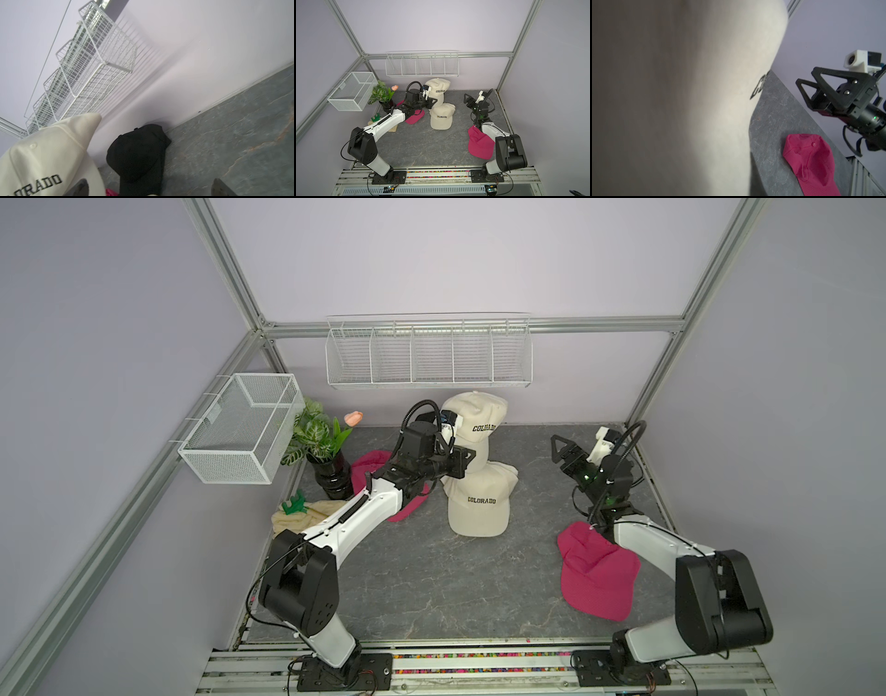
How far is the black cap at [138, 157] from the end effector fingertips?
around 31.7 centimetres
